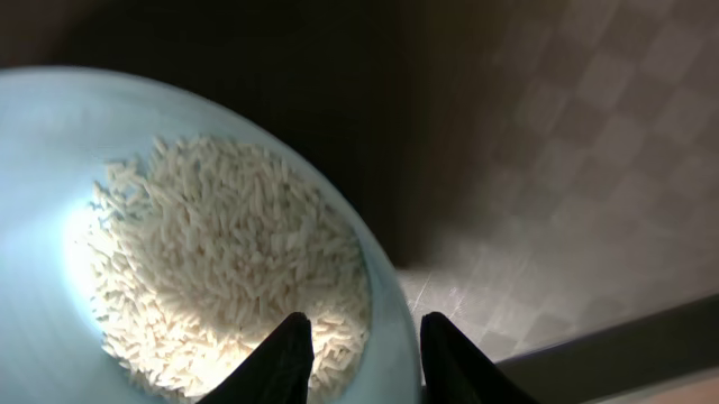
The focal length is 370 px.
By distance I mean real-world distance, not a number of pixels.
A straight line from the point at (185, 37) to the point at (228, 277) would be 0.068 meters long.
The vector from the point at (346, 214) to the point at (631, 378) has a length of 0.101 meters.
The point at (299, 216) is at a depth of 0.103 meters.
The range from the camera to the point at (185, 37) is 0.098 meters.
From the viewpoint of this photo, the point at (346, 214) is 0.103 meters away.
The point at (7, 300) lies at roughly 0.101 meters from the camera.
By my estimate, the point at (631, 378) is 0.111 meters from the camera.
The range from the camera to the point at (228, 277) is 0.109 meters.
